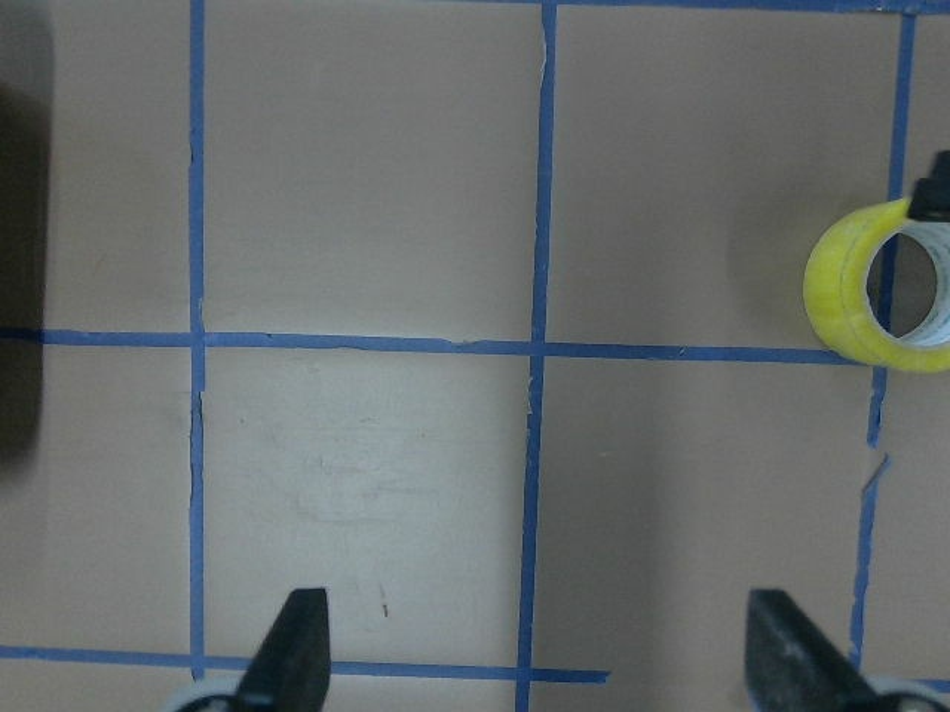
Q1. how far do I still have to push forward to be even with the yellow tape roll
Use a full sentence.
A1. The forward offset of the yellow tape roll from the gripper's fingertips along the approach axis is 291 mm.

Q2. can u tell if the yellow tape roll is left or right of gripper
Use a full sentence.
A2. Relative to the end effector, the yellow tape roll falls on the right.

